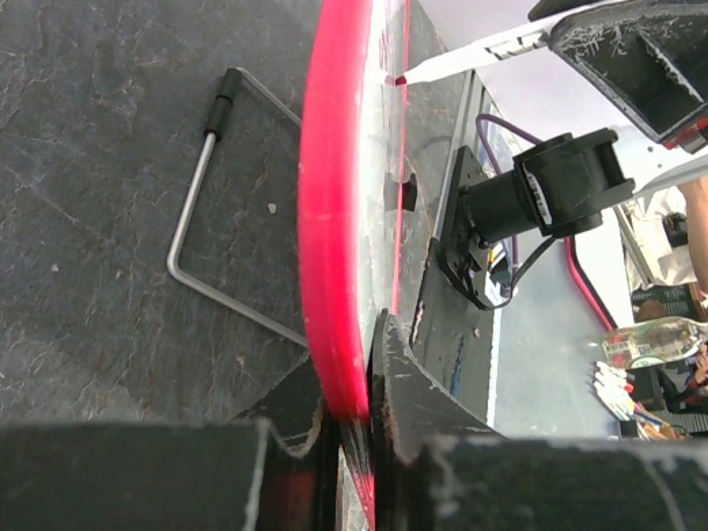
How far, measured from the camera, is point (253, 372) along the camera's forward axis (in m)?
0.274

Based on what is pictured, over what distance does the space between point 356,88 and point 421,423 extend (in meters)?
0.049

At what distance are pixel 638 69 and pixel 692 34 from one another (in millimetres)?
23

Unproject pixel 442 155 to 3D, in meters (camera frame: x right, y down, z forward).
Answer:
(0.094, -0.117, 0.564)

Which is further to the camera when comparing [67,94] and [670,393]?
[670,393]

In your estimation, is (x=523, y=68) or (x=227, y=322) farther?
(x=523, y=68)

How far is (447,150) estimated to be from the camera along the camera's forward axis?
58.4 centimetres

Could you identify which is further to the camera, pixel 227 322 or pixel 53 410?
pixel 227 322

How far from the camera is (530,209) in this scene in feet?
1.607

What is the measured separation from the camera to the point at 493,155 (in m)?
0.710

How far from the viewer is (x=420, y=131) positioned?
54.0cm

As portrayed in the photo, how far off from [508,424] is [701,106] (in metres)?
0.347

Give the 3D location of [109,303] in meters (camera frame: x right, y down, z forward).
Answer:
(-0.102, 0.016, 0.224)

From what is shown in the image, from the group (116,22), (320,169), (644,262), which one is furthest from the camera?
(644,262)

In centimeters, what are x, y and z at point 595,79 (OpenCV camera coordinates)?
(9.8, -7.6, 21.2)

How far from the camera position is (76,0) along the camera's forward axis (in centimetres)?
25.5

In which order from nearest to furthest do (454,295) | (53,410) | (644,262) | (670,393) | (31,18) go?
(53,410) → (31,18) → (454,295) → (644,262) → (670,393)

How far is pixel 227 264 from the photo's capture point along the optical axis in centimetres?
28.2

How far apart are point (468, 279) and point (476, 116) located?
30.4cm

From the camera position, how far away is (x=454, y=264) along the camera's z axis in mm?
484

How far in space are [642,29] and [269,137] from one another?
0.217 m

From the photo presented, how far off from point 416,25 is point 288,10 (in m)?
0.267

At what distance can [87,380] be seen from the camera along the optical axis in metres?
0.208
